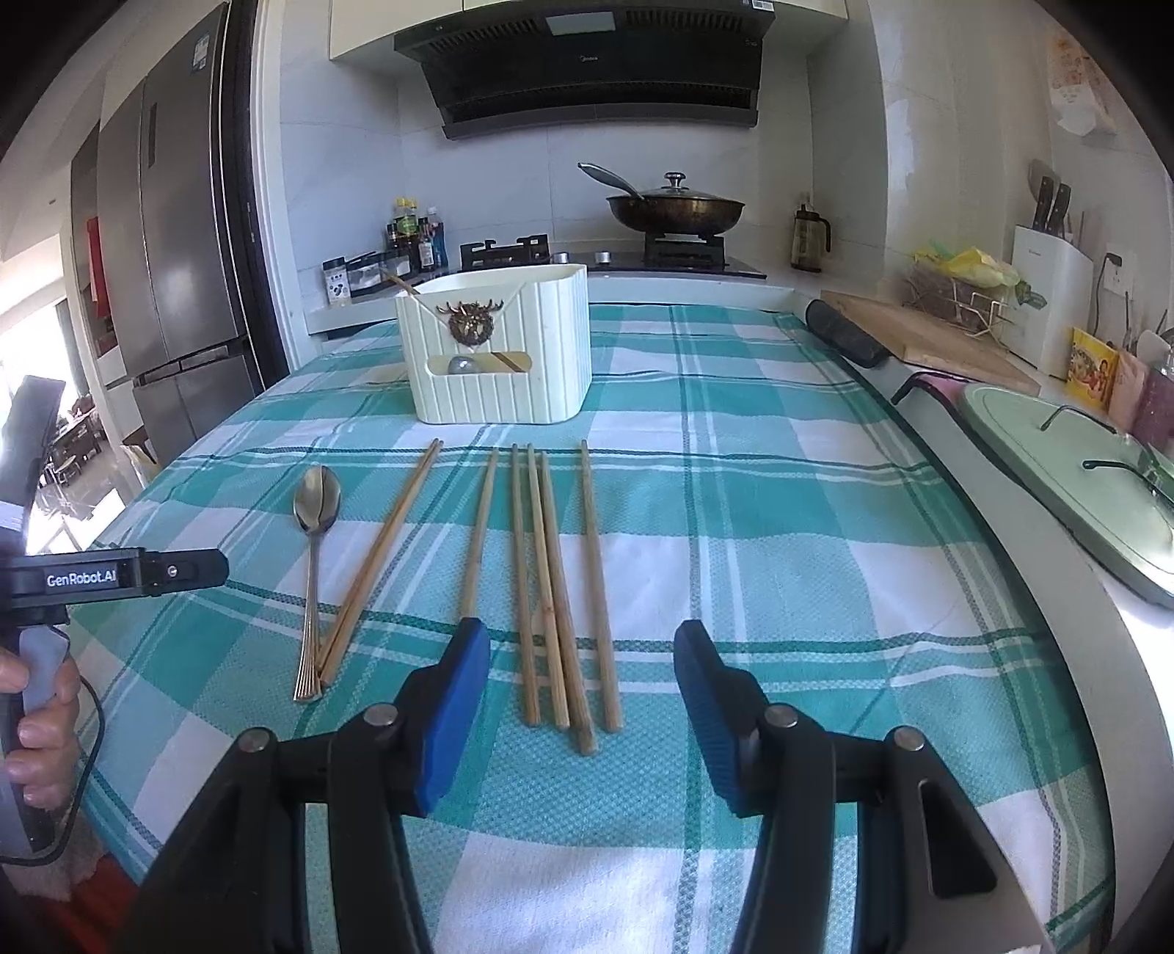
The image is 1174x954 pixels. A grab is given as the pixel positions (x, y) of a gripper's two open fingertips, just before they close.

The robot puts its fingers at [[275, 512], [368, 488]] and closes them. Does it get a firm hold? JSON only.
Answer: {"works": true}

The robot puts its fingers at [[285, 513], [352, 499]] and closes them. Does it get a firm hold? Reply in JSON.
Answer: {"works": true}

